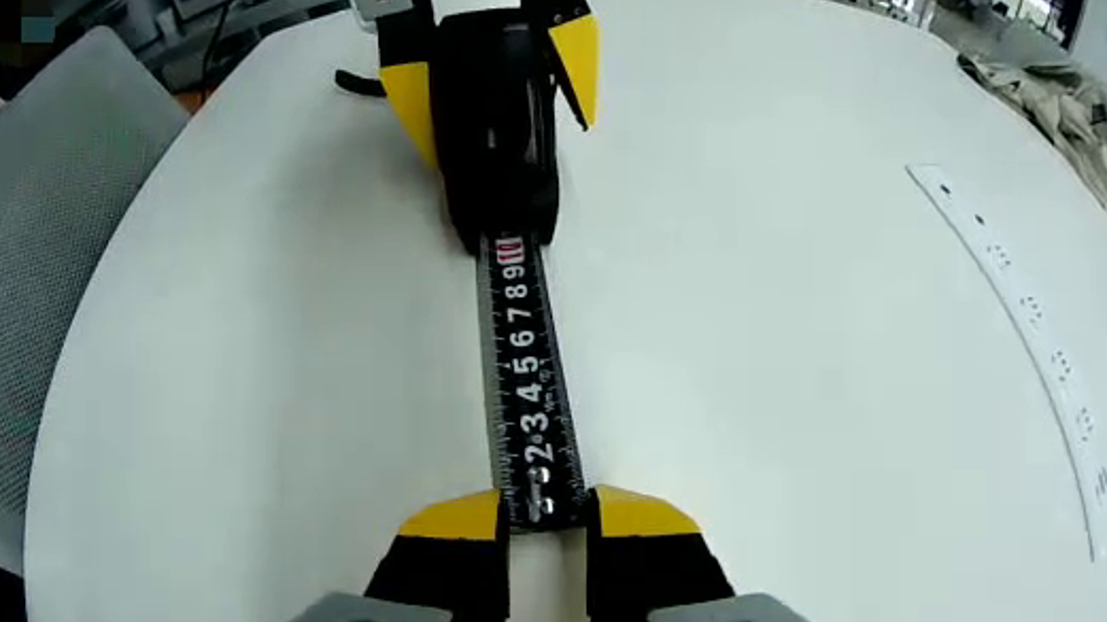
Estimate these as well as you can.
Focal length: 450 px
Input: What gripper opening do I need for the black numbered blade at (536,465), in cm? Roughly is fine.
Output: 2 cm
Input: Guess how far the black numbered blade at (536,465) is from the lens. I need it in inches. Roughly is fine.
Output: 5 in
